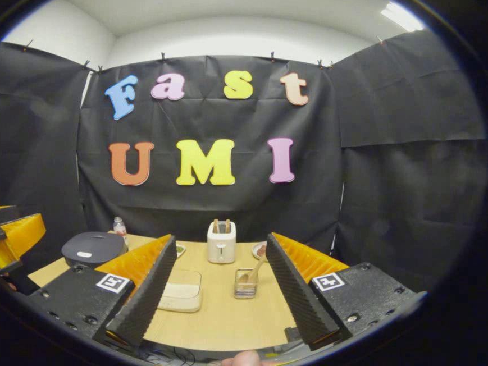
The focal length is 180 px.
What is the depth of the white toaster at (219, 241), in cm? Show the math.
Physical size ≈ 12.6 cm
Edges: (206, 241), (236, 241)
Size in pixels = 236 - 206 = 30 px
Depth = focal length · physical size / size in pixels = 180 · 12.6 / 30 = 75.6 cm
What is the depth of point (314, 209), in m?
1.067
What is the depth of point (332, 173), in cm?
107.5
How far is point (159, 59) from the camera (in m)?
1.146
